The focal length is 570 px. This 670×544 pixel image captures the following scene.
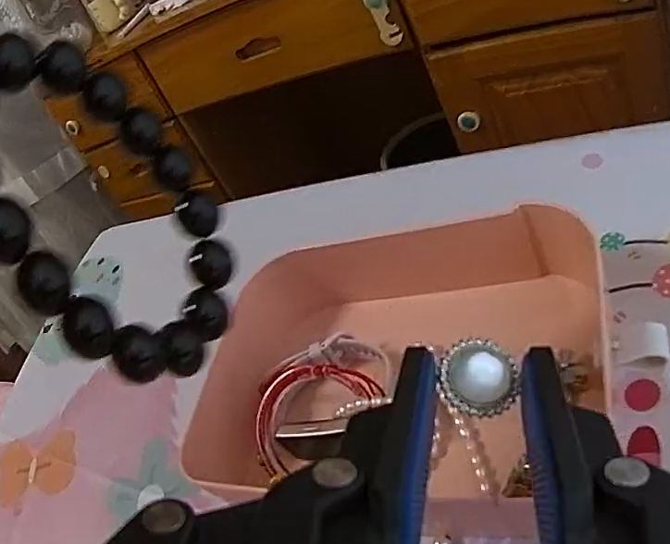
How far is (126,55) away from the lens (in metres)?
0.933

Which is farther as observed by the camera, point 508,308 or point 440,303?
point 440,303

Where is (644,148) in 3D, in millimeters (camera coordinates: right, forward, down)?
(176, 285, -70)

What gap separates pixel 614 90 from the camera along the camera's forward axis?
0.692 m

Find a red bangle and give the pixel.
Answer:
(308, 399)

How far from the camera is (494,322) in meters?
0.257

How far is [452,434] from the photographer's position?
22.9 centimetres

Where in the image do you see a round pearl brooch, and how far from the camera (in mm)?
[479, 377], 120 mm

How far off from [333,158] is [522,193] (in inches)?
44.10

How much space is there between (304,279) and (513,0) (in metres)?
0.549

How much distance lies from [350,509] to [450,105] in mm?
797

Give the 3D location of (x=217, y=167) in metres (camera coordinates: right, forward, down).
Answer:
(-0.240, 1.104, -0.200)

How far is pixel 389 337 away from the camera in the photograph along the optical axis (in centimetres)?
28.2

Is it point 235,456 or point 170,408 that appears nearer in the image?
point 235,456

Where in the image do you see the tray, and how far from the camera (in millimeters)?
[567, 245], 230 millimeters

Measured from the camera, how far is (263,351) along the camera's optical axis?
0.285 meters

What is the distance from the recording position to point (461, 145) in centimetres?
85.3

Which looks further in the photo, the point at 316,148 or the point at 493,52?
the point at 316,148

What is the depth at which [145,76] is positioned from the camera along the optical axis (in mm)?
959

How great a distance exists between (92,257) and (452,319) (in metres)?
0.389
